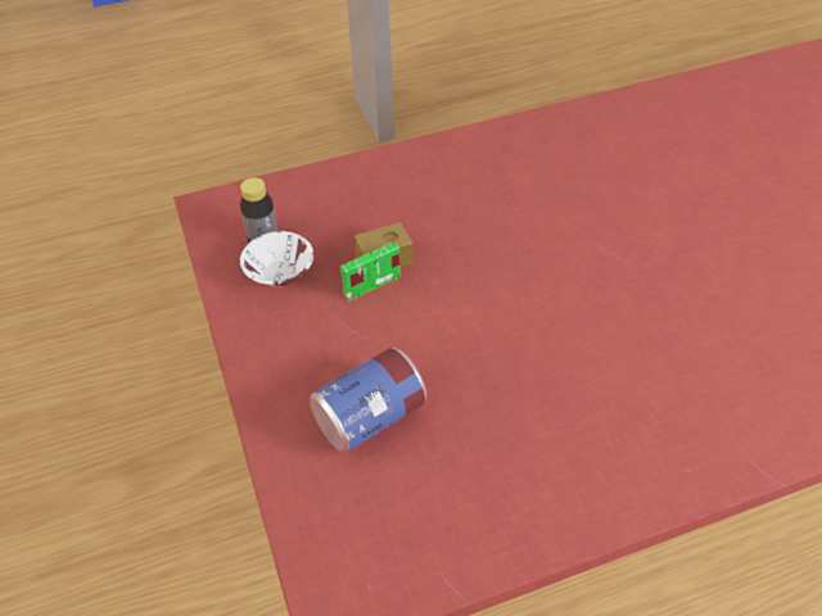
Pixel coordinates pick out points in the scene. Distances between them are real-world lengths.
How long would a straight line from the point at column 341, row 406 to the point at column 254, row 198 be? about 33 centimetres
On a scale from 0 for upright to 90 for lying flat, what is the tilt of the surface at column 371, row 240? about 90°
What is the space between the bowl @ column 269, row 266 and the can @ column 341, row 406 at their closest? about 17 centimetres
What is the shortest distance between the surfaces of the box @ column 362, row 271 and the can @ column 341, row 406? about 13 centimetres
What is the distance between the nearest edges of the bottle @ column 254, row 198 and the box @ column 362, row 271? about 13 centimetres
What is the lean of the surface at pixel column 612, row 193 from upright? about 90°
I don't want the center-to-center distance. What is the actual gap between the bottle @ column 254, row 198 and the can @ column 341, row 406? about 27 centimetres
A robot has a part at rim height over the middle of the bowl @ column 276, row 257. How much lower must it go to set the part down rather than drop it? about 3 centimetres
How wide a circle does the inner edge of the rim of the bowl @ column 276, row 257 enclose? about 8 centimetres
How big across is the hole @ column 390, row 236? about 2 centimetres
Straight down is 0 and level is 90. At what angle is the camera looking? about 41°
